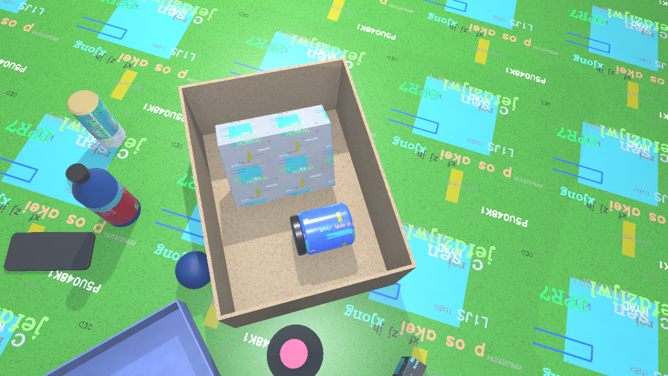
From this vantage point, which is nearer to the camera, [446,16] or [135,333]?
[135,333]

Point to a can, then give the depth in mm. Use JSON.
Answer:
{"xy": [96, 118], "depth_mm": 757}

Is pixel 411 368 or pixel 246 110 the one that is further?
pixel 246 110

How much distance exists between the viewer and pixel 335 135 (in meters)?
0.90

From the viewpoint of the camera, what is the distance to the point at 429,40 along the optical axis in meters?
1.02

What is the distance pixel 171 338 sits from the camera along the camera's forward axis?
2.391ft

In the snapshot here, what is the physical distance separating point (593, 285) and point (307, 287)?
1.831 feet

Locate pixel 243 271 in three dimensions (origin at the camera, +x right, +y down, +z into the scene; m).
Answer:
(-0.168, 0.154, 0.780)

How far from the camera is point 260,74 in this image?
74.7cm

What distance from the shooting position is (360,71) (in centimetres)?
97.1

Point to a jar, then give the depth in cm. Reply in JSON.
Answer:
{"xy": [323, 229], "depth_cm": 73.9}

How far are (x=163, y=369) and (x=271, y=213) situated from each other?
326 mm

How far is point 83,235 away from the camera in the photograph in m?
0.78

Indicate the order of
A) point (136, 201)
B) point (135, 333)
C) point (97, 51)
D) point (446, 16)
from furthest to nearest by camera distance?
point (446, 16) → point (97, 51) → point (136, 201) → point (135, 333)

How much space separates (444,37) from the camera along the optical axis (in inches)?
40.43

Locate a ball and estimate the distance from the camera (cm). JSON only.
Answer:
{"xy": [193, 270], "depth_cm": 71.3}

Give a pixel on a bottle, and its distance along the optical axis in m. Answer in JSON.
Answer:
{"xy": [104, 195], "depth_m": 0.680}

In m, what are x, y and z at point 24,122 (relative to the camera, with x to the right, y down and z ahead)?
(-0.634, -0.134, 0.862)

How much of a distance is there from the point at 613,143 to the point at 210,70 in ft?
3.02

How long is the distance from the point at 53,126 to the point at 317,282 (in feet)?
2.07

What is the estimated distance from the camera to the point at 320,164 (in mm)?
781
